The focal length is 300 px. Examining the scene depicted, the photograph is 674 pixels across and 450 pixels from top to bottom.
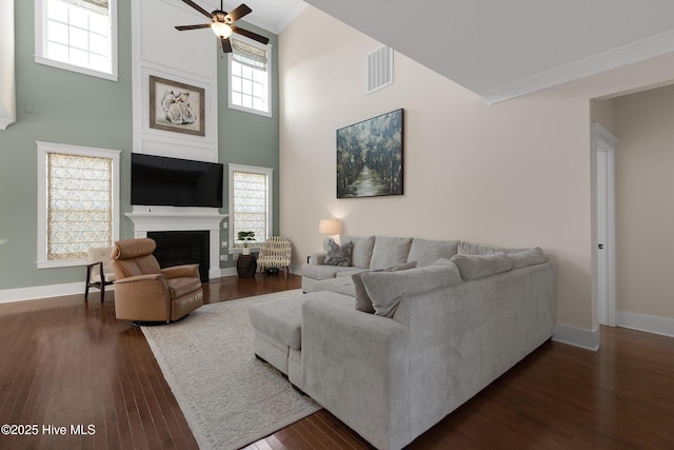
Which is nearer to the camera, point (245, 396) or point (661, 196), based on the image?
point (245, 396)

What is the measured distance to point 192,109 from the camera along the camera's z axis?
6402 millimetres

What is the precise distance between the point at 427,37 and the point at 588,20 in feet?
3.63

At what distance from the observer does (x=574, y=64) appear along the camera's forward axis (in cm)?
284

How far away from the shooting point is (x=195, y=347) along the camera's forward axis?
3.01 meters

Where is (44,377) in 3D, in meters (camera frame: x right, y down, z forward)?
(-2.33, 1.22, 2.41)

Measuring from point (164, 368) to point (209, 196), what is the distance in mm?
4483

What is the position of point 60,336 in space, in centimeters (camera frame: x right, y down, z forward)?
(-299, 121, 327)

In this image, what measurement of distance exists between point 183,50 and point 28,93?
2.74m

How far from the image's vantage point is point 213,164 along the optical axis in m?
6.53

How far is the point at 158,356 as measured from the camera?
2795 mm

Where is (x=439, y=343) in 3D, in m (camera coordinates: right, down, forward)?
(0.59, 0.68, 1.74)

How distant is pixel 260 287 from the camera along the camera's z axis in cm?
569

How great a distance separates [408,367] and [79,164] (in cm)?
633

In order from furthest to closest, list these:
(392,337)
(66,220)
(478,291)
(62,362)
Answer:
(66,220) → (62,362) → (478,291) → (392,337)

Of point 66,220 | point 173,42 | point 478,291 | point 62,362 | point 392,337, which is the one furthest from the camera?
point 173,42

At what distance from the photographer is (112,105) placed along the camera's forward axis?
5.52 meters

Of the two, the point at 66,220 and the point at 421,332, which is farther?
the point at 66,220

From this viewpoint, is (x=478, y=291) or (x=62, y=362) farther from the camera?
(x=62, y=362)

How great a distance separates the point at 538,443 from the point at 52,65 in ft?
25.5

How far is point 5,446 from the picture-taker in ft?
5.48

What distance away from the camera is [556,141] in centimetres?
319

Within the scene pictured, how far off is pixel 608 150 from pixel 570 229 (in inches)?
51.8
